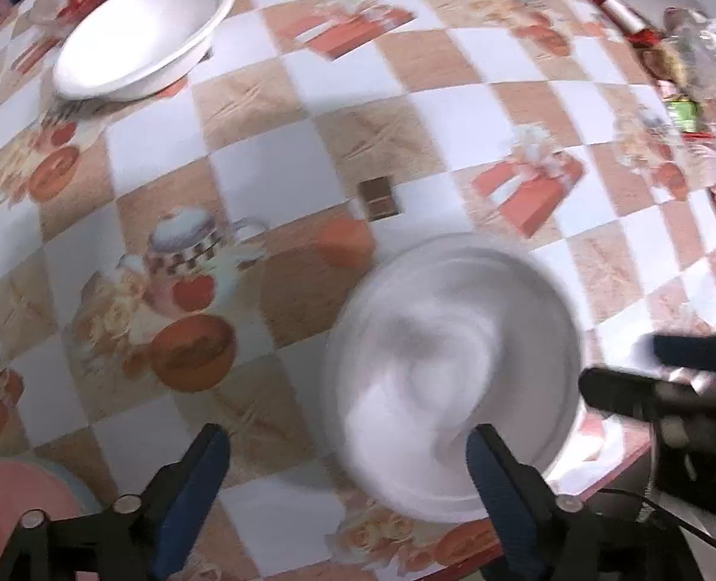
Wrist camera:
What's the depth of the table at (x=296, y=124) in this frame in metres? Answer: 0.200
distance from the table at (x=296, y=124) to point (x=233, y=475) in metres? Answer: 0.202
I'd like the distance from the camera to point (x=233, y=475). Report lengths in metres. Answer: 0.171
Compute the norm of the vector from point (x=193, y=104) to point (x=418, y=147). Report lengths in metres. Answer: 0.143
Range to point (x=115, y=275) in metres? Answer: 0.177
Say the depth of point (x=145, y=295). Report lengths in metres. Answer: 0.178
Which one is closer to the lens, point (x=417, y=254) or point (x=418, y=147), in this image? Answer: point (x=417, y=254)
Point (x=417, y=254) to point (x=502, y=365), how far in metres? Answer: 0.091
